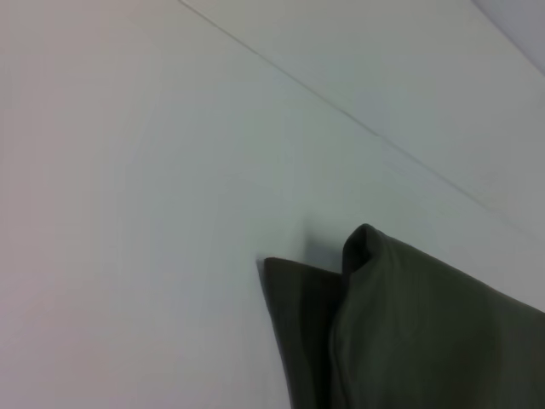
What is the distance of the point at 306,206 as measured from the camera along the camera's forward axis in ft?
0.979

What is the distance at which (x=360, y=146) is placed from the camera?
0.380 metres

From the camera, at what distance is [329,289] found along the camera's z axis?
269 mm

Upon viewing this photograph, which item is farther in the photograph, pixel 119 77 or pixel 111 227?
pixel 119 77

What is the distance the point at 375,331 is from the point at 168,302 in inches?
4.47

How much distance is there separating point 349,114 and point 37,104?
243 mm

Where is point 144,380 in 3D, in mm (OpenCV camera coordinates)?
(-43, 60, 183)

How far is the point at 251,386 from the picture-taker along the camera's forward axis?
211 millimetres

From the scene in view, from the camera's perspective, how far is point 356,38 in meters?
0.480

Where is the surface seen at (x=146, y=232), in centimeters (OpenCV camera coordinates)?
(-5.0, 1.0, 21.5)

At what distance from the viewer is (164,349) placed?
0.636 feet

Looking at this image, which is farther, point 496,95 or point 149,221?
point 496,95

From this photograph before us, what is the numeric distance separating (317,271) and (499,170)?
0.378m

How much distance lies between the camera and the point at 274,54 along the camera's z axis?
1.193 ft

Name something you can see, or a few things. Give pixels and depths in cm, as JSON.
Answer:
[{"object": "shirt", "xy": [400, 325], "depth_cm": 28.0}, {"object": "bare table", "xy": [129, 214], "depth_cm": 21.3}]

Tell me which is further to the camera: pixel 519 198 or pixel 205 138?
pixel 519 198

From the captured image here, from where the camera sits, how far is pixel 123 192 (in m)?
0.217

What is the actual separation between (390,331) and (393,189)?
13.6 cm
